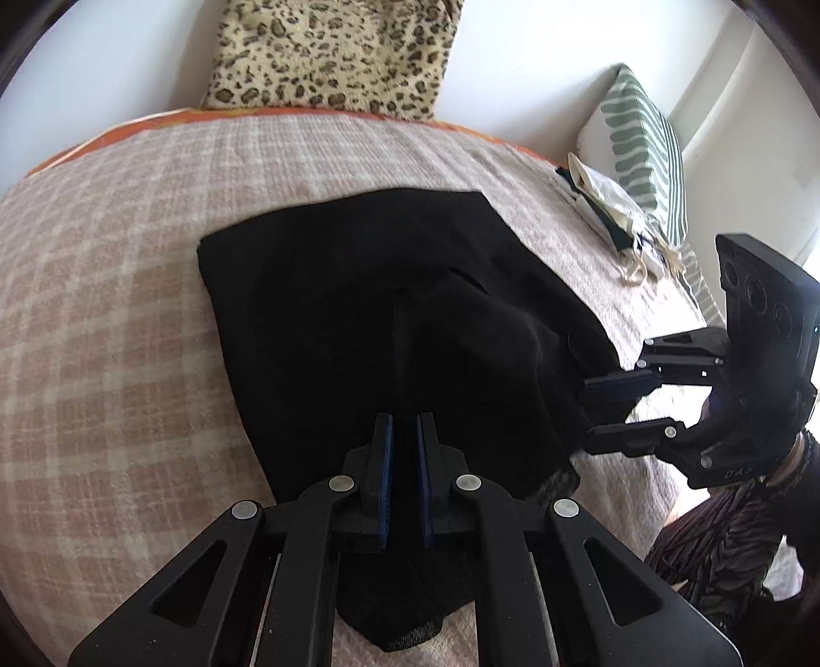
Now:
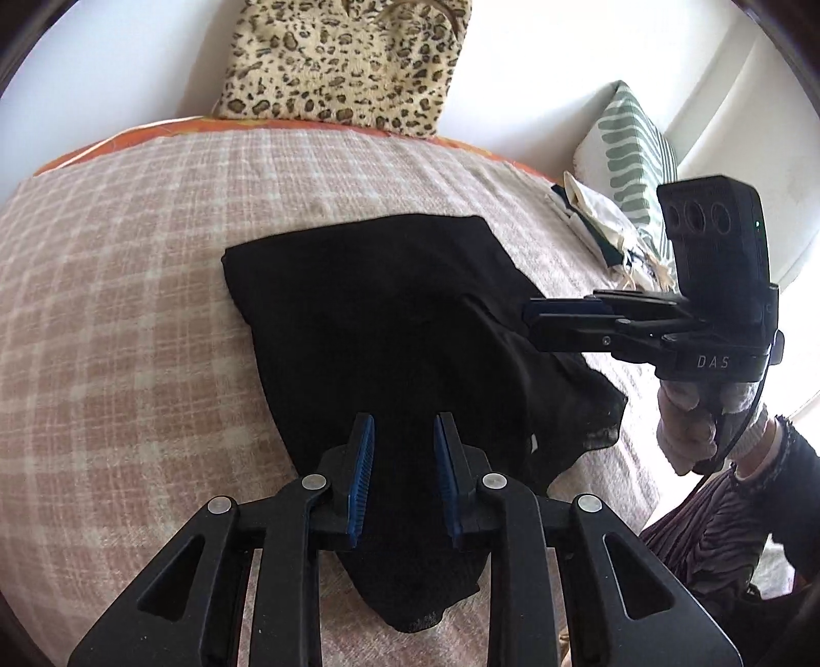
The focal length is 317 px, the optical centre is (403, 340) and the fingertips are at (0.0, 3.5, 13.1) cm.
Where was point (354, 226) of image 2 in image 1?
[340, 202]
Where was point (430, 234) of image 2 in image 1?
[424, 210]
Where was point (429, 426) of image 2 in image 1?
[412, 424]
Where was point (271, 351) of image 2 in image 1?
[242, 344]
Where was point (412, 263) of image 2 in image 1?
[401, 239]
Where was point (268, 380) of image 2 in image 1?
[237, 377]
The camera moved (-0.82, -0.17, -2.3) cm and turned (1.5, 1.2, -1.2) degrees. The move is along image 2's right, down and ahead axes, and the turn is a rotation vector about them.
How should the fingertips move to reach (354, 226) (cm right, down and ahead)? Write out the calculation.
In image 1: (340, 202)
Lens distortion: too large to triangulate
Depth ≈ 22.1 cm
Right of the camera ≈ -3.6 cm
Down from the camera ≈ -8.4 cm
From the fingertips = (right, down, depth) - fingertips = (-3.6, -8.4, 22.1) - (0.0, 3.5, 13.1) = (-3.6, -11.9, 9.0) cm
Between the fingers? no
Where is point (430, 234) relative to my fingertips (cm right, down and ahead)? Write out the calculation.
In image 1: (424, 210)
Lens distortion: too large to triangulate
Depth ≈ 23.2 cm
Right of the camera ≈ 2.1 cm
Down from the camera ≈ -8.1 cm
From the fingertips = (right, down, depth) - fingertips = (2.1, -8.1, 23.2) - (0.0, 3.5, 13.1) = (2.1, -11.6, 10.1) cm
Between the fingers? no
